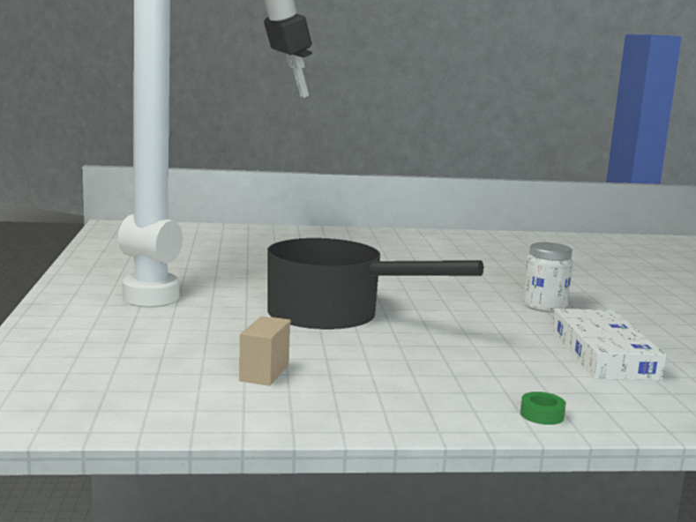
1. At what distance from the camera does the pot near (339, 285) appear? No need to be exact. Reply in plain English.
1.2 m from the camera.
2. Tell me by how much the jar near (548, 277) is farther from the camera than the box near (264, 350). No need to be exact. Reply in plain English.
That's about 0.3 m.
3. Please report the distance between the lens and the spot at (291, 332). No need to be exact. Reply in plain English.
1.2 m, roughly.
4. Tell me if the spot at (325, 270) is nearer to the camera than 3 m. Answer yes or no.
yes
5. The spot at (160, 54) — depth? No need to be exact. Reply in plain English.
I'd say 1.2 m.
